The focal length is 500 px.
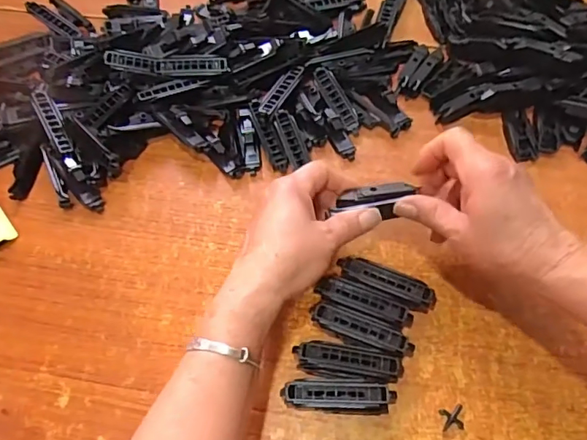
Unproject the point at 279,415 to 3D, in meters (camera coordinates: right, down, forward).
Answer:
(-0.011, 0.149, 0.374)

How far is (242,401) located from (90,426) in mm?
153

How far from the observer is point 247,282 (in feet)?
1.066

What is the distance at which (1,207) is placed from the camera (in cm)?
46.8

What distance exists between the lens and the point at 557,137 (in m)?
0.490

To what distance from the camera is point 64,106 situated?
1.633 feet

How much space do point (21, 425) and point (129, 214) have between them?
0.196m

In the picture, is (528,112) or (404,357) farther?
(528,112)

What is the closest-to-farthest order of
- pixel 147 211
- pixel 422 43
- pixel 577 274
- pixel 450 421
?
pixel 577 274, pixel 450 421, pixel 147 211, pixel 422 43

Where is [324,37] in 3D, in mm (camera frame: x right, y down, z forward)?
(33, -198, 548)

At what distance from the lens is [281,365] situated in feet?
1.291

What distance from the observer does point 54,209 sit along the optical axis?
47.2 centimetres

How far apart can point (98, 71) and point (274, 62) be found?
17.9cm

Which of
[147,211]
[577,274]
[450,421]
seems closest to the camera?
[577,274]

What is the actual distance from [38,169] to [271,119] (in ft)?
0.769

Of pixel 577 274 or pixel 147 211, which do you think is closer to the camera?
pixel 577 274

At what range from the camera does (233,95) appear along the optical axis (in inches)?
20.01

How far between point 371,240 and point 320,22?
10.28 inches

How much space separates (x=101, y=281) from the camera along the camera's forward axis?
43.5 centimetres

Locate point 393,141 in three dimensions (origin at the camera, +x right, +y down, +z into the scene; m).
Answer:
(0.100, -0.079, 0.504)

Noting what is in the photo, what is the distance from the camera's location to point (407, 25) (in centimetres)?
58.2

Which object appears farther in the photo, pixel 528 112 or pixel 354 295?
pixel 528 112

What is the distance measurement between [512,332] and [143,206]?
34.2cm
